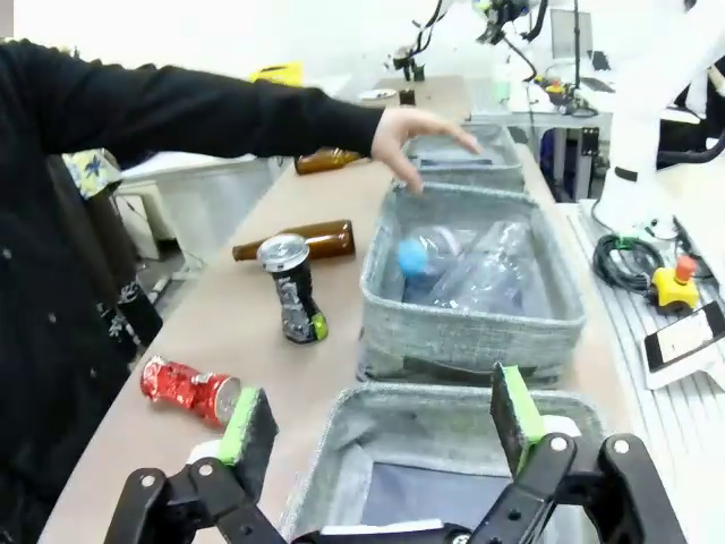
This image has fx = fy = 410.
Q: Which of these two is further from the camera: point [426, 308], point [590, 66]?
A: point [590, 66]
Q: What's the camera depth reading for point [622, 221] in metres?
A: 0.774
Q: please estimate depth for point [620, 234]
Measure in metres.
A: 0.782
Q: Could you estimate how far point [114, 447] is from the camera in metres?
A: 0.381
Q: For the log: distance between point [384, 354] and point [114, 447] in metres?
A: 0.326
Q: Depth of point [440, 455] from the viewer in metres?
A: 0.344
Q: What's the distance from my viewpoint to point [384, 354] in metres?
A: 0.388
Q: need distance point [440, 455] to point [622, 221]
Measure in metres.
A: 0.718
